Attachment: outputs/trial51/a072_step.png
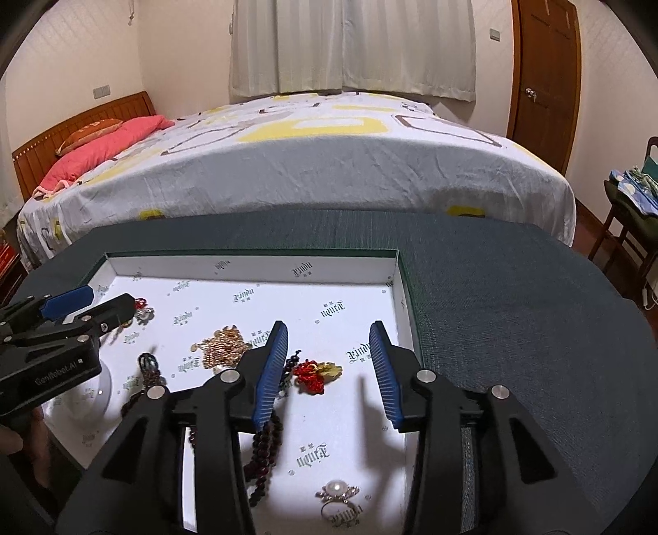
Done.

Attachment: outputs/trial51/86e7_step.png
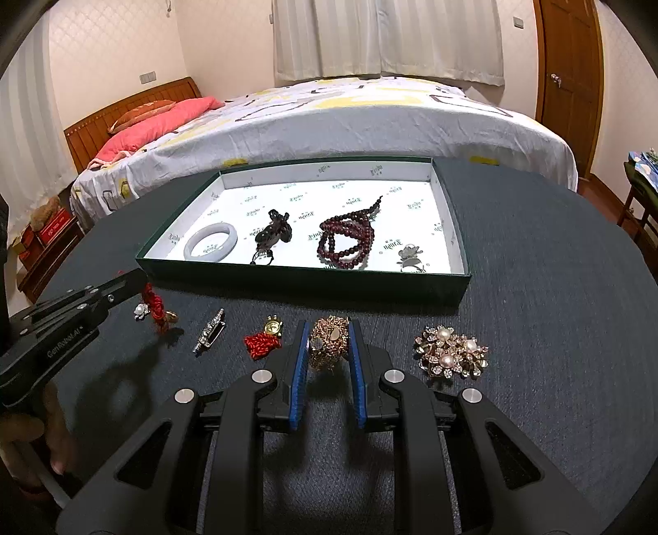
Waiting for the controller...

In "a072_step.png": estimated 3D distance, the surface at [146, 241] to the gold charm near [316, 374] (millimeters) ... 347
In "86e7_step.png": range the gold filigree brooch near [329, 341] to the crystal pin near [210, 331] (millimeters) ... 112
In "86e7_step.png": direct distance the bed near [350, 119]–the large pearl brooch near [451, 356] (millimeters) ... 478
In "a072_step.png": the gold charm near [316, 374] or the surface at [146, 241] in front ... gold charm near [316, 374]
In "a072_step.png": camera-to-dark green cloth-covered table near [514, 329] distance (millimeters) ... 168
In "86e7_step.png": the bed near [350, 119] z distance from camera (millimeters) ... 456
